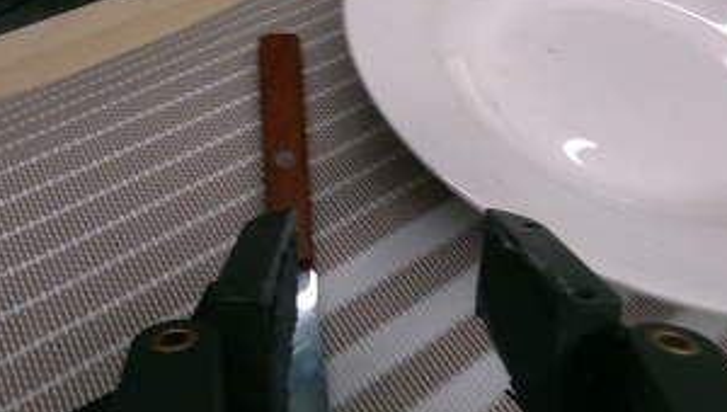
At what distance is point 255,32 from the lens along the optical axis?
8.46 inches

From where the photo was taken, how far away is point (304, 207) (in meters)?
0.160

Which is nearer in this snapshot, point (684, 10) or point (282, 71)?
point (282, 71)

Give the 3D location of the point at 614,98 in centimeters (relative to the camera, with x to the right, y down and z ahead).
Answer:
(9.0, -3.9, 19.2)

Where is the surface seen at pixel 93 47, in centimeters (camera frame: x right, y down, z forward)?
(-12.0, -7.0, 23.0)

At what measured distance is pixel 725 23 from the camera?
0.691 feet

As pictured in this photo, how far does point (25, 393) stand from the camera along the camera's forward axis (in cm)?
13.2

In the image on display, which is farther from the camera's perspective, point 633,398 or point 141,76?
point 141,76

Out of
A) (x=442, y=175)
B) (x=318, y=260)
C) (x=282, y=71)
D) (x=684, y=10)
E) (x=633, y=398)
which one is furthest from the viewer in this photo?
(x=684, y=10)

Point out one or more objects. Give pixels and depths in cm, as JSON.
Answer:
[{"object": "striped placemat", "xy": [73, 192], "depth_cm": 16.5}, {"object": "reddish-brown wooden handle", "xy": [284, 156], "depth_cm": 16.7}, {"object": "white deep plate", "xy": [653, 110], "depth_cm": 19.0}]

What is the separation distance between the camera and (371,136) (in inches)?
7.28

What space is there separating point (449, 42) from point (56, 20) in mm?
184

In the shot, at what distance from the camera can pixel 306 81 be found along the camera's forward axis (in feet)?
0.647

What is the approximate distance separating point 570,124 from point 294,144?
0.313 feet

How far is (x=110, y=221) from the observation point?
6.32 inches

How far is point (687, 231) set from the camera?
13.9 centimetres

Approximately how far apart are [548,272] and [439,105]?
0.279 ft

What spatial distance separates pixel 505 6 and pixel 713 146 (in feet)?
0.296
